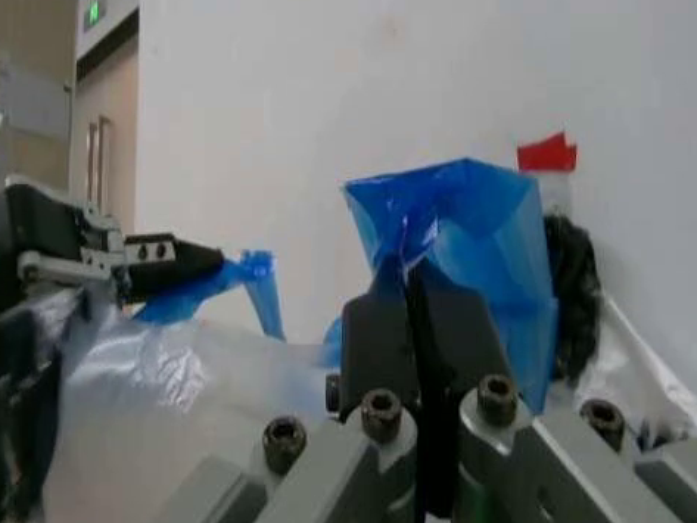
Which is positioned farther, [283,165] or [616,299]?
[283,165]

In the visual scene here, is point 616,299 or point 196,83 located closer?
point 616,299

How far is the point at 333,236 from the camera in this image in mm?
663

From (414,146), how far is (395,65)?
0.301 feet

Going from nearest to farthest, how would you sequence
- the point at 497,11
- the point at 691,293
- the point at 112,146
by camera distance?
1. the point at 691,293
2. the point at 497,11
3. the point at 112,146

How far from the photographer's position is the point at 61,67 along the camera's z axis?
88.71 inches

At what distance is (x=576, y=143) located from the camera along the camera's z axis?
488mm

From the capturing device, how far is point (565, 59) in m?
0.503

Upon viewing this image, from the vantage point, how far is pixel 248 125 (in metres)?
0.791

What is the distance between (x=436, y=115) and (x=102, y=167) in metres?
3.743

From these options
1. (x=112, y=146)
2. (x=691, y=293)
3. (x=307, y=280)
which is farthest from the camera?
(x=112, y=146)

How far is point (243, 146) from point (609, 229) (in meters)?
0.551

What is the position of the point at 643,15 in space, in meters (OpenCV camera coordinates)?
(0.287, -0.180, 0.463)

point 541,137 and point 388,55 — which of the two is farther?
point 388,55

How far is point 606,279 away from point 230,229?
0.559m

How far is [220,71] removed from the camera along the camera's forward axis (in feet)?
2.792

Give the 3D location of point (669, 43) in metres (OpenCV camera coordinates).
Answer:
(0.304, -0.155, 0.448)

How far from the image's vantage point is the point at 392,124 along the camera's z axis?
0.623 meters

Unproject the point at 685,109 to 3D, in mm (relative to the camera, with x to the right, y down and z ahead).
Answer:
(311, -105, 435)

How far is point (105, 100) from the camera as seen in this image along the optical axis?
400.4 cm

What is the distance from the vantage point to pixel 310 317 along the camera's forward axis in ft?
2.211

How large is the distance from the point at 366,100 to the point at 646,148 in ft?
1.110

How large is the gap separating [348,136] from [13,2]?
2189 millimetres
